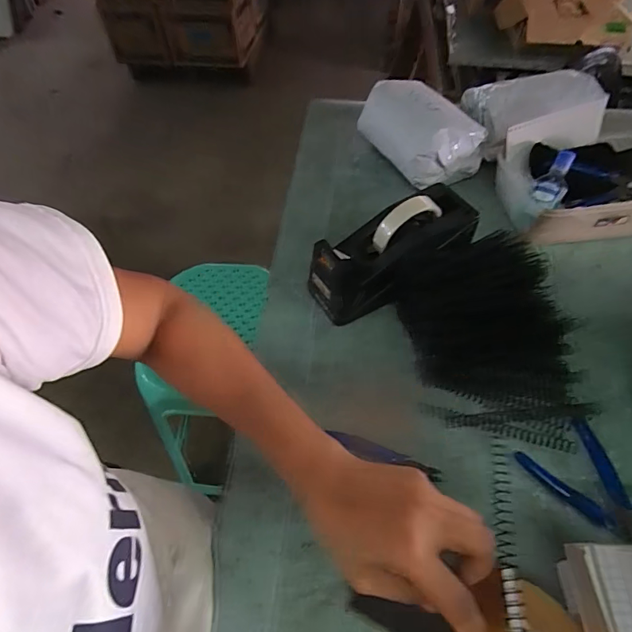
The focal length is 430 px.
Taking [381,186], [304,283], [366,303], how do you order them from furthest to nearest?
1. [381,186]
2. [304,283]
3. [366,303]

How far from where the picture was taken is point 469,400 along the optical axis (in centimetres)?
46.6

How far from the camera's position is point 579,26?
1.187 meters

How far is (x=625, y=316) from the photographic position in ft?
1.712

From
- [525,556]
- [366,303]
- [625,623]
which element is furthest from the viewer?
[366,303]

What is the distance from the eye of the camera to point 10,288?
0.219 meters

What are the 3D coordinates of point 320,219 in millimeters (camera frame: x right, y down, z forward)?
(7, -147, 655)

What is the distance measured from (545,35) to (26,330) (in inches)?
58.84

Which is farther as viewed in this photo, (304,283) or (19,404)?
(304,283)

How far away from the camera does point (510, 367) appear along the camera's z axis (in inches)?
18.77

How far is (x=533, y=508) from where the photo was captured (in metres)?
0.403

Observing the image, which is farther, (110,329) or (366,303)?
(366,303)

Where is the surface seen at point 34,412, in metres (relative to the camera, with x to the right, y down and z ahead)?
(-0.133, 0.046, 0.201)

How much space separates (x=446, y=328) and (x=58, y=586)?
0.417 metres

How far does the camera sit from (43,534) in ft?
0.604

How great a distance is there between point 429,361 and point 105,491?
1.171 ft

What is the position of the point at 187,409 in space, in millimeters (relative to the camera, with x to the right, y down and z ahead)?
(-237, 173, 787)

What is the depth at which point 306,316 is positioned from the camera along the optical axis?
0.538m

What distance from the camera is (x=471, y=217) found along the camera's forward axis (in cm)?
51.1

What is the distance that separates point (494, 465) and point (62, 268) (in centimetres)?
41.3

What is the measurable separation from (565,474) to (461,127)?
0.480 m

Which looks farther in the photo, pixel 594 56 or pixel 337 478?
pixel 594 56

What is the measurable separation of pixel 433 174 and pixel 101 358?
0.532 metres
